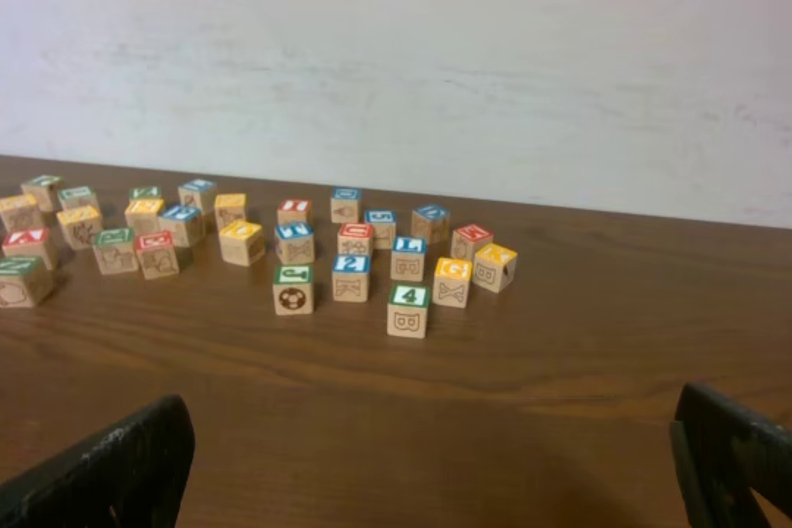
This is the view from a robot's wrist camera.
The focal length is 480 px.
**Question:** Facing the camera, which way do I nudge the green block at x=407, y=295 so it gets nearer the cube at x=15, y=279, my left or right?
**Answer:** Right

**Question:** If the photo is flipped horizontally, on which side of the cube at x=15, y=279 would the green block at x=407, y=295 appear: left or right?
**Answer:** Left

